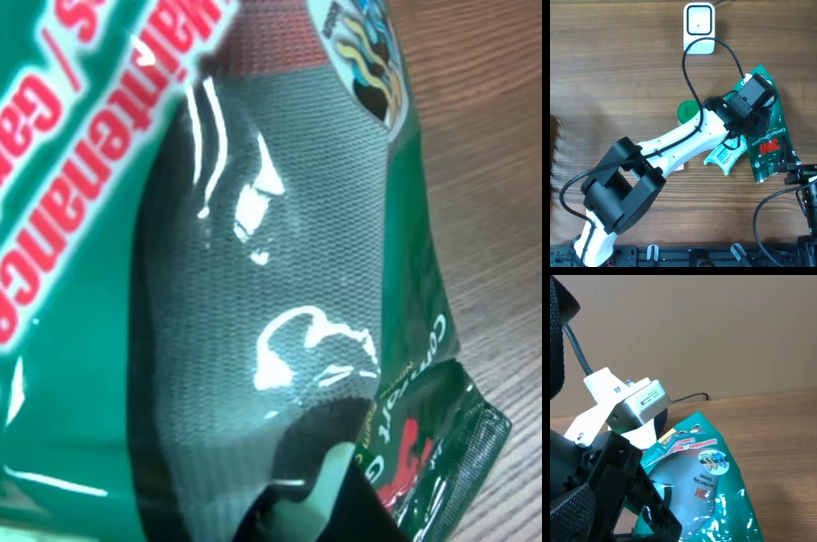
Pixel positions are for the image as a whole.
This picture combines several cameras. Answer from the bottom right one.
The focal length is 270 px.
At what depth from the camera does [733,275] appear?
0.52m

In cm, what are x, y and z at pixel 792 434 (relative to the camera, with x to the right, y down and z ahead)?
(18.7, 4.6, 44.1)

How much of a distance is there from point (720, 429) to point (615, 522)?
0.36 m

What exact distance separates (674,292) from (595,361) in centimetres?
25.4

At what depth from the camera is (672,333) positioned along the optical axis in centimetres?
59.8

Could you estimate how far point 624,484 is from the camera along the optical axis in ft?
0.56

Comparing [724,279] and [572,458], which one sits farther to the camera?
[724,279]

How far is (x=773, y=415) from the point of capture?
51.7 cm

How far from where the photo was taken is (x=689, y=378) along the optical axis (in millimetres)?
640

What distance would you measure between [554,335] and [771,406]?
0.48 metres

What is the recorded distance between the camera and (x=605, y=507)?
0.16 metres

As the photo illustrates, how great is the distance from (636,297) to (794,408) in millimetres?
404

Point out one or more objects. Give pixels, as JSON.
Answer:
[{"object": "package", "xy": [708, 485]}]

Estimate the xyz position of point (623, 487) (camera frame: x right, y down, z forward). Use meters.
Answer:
(-0.035, 0.048, 0.169)

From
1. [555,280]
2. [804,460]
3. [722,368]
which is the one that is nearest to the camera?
[555,280]

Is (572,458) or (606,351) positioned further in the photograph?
(606,351)

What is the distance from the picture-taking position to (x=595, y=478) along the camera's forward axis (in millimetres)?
155

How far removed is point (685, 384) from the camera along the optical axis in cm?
64.9
